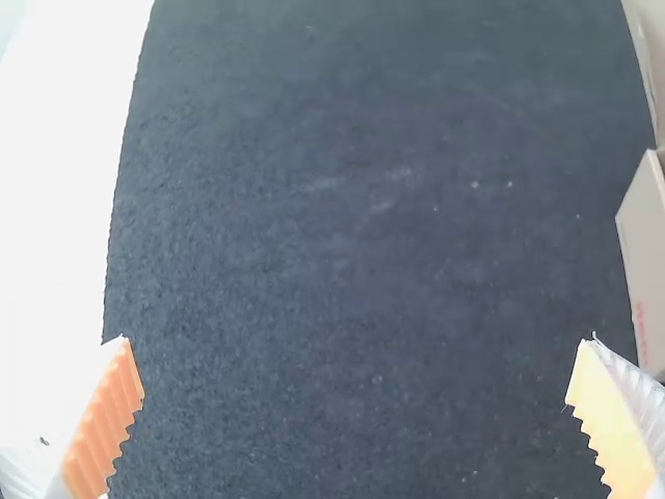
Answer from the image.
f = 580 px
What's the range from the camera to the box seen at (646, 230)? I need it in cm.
Approx. 32.1 centimetres

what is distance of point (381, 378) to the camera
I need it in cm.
Approx. 35.5 centimetres

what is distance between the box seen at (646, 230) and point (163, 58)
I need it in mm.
Approx. 465 millimetres

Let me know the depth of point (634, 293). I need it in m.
Approx. 0.350 metres

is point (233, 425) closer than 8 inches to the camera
No

